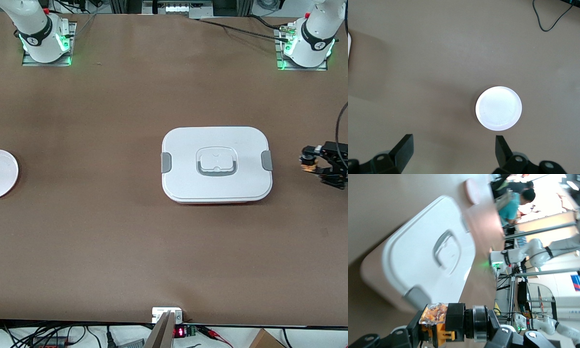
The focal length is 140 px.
> Should you shift left or right to be lined up with the pink plate @ x=498, y=108?
(a) left
(b) right
(b)
> Estimate how much forward motion is left before the fingertips come level with the pink plate @ x=498, y=108.
(a) 0.398 m
(b) 0.793 m
(a)
